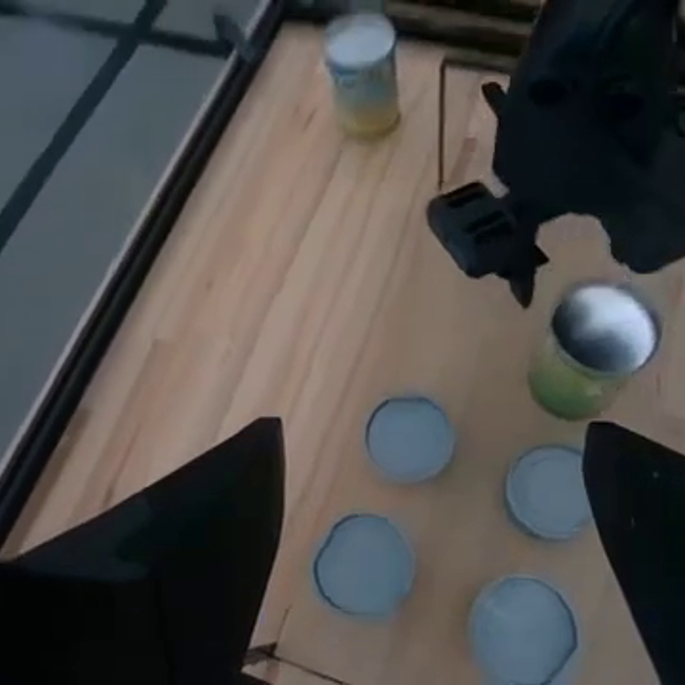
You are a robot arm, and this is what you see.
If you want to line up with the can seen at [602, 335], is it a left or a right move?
right

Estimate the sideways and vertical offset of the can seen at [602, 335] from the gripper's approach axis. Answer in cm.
right by 11.6 cm, down by 6.5 cm

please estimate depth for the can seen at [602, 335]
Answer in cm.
~37.2 cm

